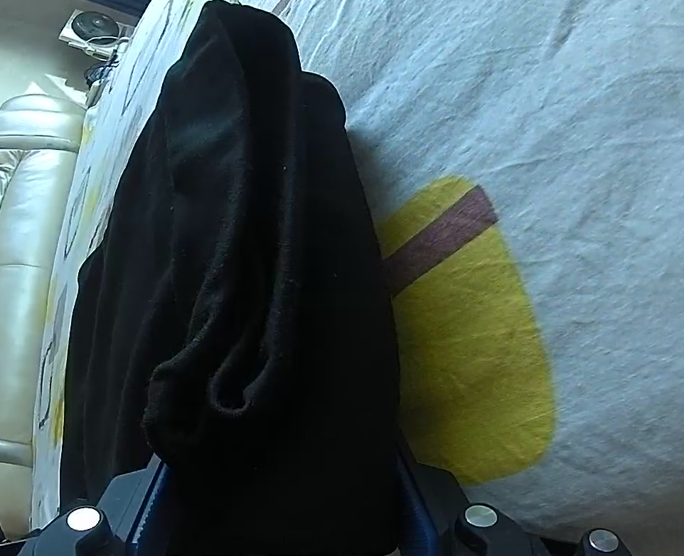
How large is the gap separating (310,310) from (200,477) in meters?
0.048

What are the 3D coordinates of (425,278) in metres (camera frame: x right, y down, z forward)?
(0.023, 0.000, 0.120)

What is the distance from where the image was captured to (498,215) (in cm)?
10.6

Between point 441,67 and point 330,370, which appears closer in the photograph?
point 330,370

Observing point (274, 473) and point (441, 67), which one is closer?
point (274, 473)

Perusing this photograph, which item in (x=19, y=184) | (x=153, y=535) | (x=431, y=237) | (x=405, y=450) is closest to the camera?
(x=153, y=535)

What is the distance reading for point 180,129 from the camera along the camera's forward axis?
136 millimetres

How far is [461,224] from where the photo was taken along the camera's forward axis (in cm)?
11.5

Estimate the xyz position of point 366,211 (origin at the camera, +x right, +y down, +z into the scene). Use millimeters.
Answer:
(7, -19, 123)

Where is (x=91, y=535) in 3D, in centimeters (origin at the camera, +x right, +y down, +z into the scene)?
(-4.5, 4.7, 6.0)

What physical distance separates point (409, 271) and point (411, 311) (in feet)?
0.038

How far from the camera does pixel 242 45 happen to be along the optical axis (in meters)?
0.131

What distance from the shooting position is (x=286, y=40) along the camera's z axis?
13.4cm

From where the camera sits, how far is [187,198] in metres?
0.123

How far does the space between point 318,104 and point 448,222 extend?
5.9 cm

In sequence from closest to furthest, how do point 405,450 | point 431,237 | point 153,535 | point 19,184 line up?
point 153,535
point 405,450
point 431,237
point 19,184

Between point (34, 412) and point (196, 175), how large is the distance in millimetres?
1276

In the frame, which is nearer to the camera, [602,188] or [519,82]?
[602,188]

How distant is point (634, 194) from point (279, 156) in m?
0.090

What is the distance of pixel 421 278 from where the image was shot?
0.399ft

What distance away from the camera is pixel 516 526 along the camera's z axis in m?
0.069

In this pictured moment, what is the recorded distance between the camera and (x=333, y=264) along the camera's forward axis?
0.109m

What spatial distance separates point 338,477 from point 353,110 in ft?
0.445
